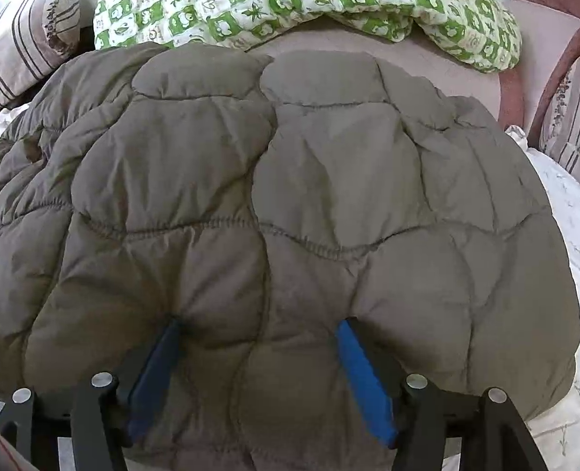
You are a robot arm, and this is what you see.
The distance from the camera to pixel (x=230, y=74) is 0.18 meters.
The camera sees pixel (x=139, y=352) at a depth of 0.08 meters.
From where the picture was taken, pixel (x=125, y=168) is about 0.12 meters away.
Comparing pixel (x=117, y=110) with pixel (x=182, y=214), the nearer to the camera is pixel (x=182, y=214).
